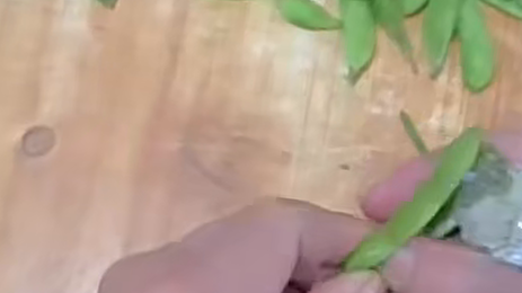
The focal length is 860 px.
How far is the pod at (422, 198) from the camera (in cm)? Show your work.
Opposite edges: (481, 131), (355, 271)
Real span: about 5.1 cm
Span in pixels = sqrt((481 - 355)^2 + (271 - 131)^2) = 188 px
Depth = focal length * real span / span in pixels = 860 * 5.1 / 188 = 23.3 cm
